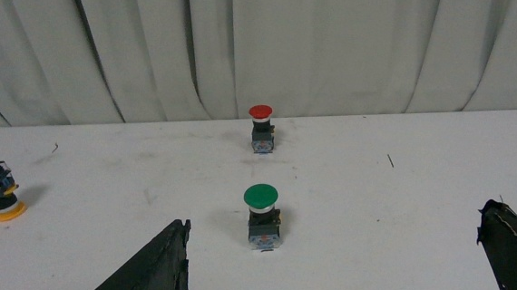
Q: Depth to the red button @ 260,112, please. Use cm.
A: about 58.2 cm
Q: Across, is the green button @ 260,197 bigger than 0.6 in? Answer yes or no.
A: yes
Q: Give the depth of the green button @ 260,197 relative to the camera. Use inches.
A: about 15.8 in
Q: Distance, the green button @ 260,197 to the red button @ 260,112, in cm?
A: about 21.1 cm
